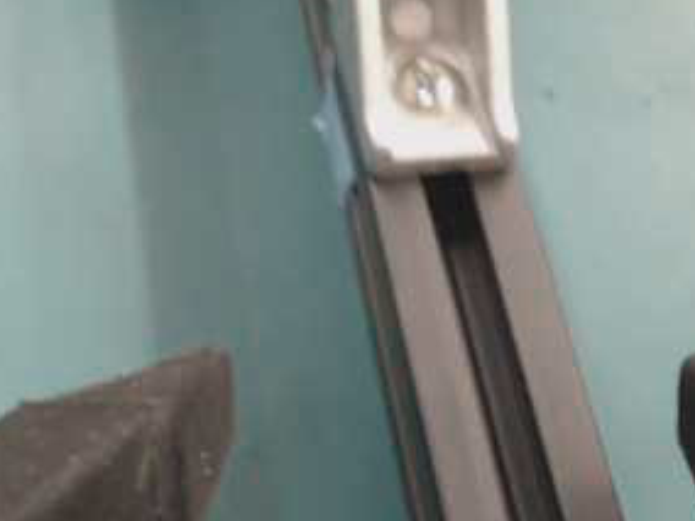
How far does the block at (x=424, y=11) lie from the point of view of this shot?
Answer: 199 mm
How far does the spot at pixel (x=632, y=64) lie from the point of view of this shot?
Answer: 261 mm
How far does the spot at pixel (x=475, y=331) lie from the point of view of this shot?
Answer: 179 mm
How far does the spot at pixel (x=263, y=226) lie from the point of view of this shot?
Answer: 232 mm
How far does the spot at pixel (x=155, y=57) lie from the point of view of this shot?
Answer: 253 mm
How far does the spot at pixel (x=23, y=443) lie from the point of view of this shot?
Answer: 122 mm
How far back from the lens is the spot at pixel (x=272, y=194)?
Answer: 236 mm
